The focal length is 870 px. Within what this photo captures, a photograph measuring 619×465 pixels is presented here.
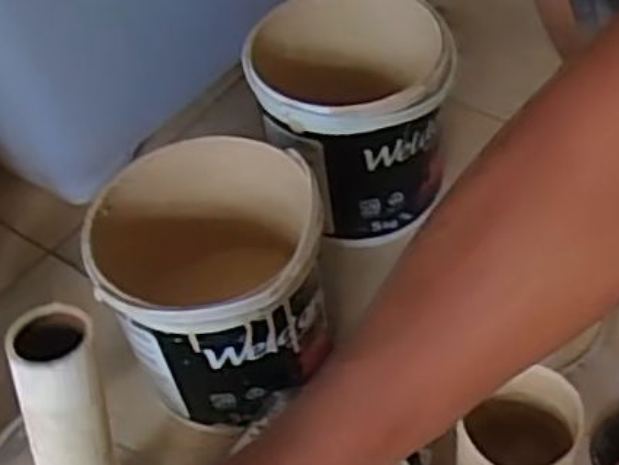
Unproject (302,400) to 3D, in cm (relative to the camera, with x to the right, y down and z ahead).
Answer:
(-0.3, 6.9, 36.2)

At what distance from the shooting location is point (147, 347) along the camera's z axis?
68.3cm

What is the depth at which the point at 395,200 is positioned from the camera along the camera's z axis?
819mm

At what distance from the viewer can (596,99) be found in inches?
13.20

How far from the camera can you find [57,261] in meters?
0.91

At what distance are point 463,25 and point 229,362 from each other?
24.31 inches

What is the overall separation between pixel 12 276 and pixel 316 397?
60.1 centimetres

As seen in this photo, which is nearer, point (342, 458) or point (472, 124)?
point (342, 458)

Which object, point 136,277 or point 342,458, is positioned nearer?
point 342,458

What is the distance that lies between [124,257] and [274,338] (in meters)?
0.18

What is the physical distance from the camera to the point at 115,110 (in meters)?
1.14

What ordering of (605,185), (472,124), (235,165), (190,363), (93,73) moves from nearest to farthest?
(605,185) < (190,363) < (235,165) < (472,124) < (93,73)

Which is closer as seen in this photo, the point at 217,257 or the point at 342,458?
the point at 342,458

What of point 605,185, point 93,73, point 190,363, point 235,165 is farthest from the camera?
point 93,73

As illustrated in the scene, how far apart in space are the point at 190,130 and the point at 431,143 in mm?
319

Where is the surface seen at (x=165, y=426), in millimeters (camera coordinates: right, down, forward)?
(-124, 167, 763)

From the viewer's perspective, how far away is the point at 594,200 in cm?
33.6

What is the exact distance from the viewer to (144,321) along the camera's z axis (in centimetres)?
63.5

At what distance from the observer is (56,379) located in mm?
227

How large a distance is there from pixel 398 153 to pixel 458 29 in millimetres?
387

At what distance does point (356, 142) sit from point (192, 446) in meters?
0.30

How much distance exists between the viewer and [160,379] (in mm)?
720

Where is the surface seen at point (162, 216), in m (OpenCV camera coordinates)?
(-0.126, -0.014, 0.757)
